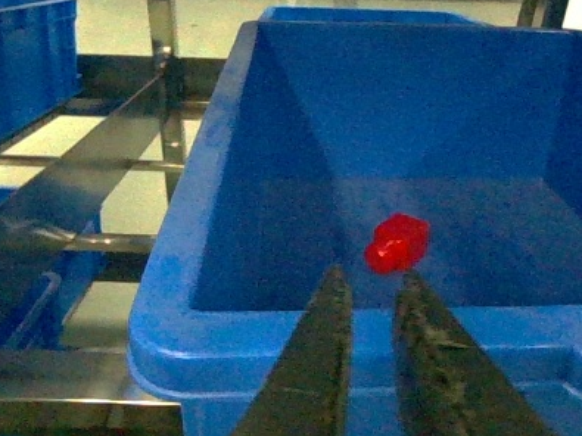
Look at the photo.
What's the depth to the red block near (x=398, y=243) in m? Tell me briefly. About 0.487 m from the camera.
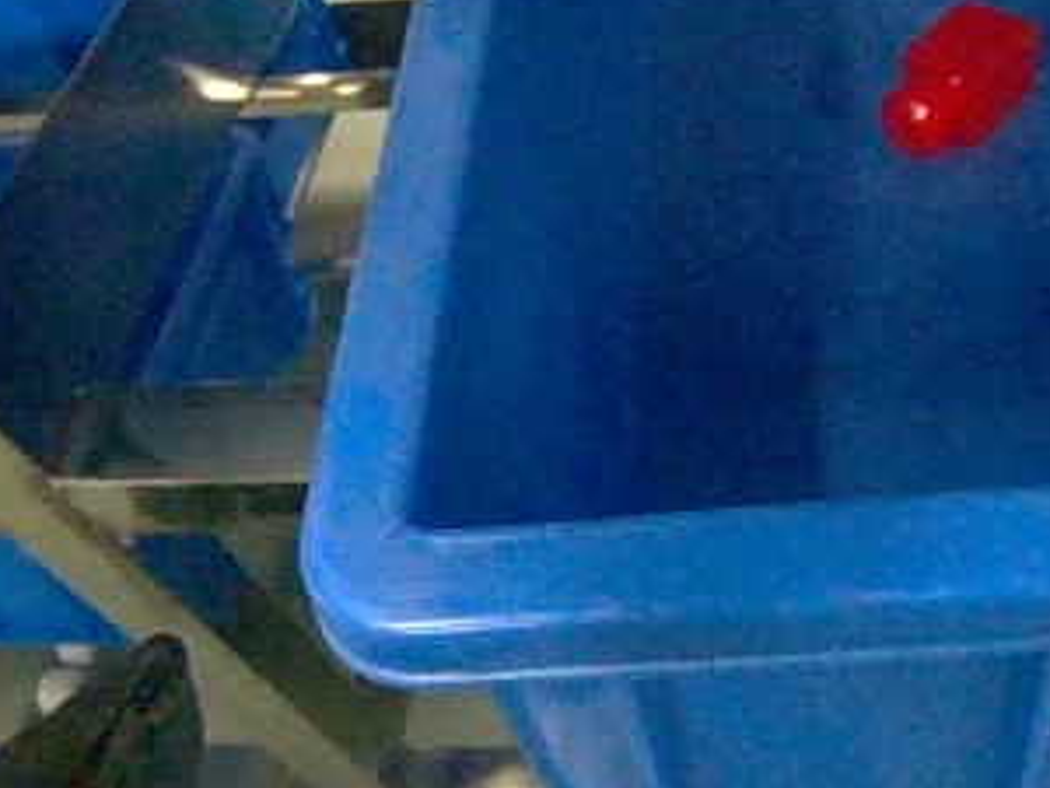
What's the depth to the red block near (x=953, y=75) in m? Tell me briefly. About 0.493 m from the camera.
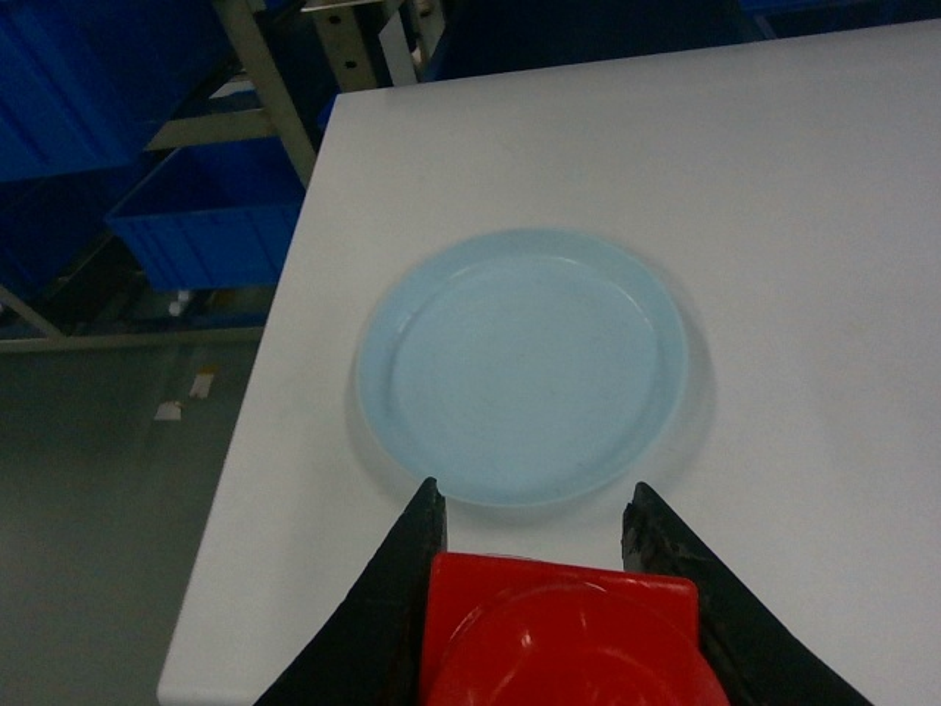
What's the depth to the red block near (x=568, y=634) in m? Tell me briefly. About 0.062 m from the camera.
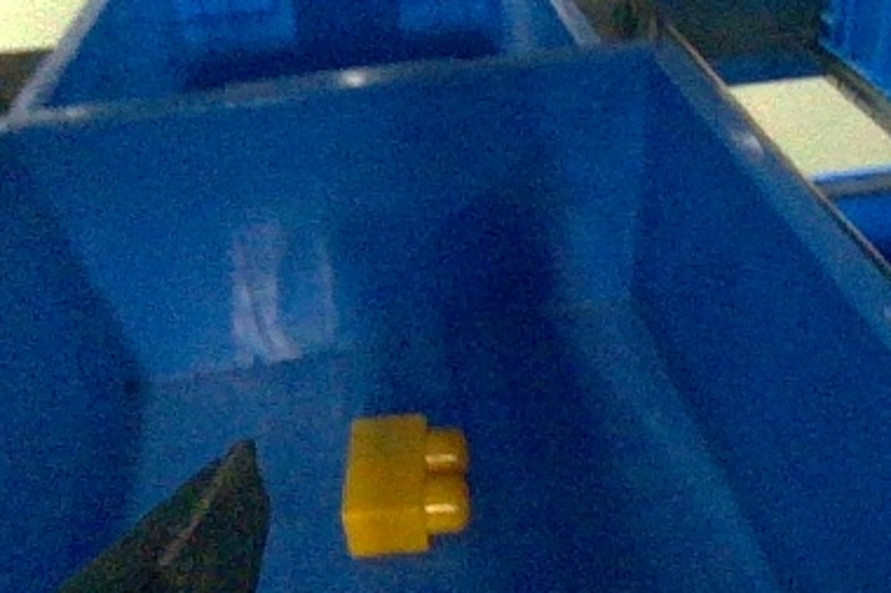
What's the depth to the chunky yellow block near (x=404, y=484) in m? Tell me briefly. About 0.466 m from the camera.
